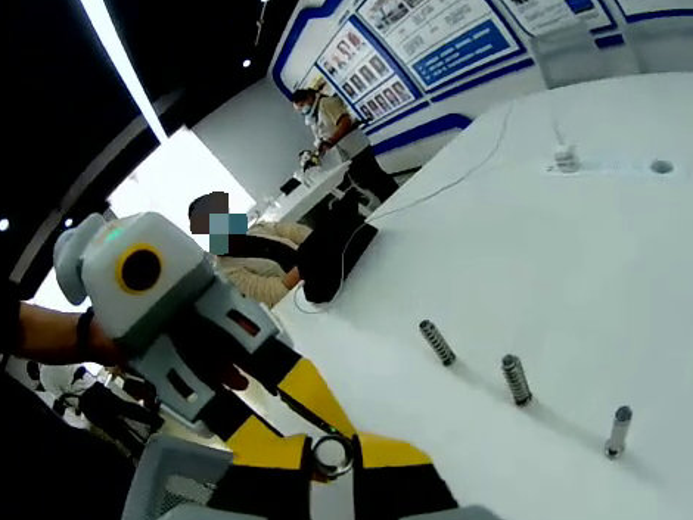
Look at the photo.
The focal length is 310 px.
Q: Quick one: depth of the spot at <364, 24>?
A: 2.31 m.
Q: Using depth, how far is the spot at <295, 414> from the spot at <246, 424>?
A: 0.29 m.
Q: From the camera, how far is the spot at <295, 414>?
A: 0.37 m.
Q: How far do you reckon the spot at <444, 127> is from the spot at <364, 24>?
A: 1.28 m.
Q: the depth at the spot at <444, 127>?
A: 2.75 m.
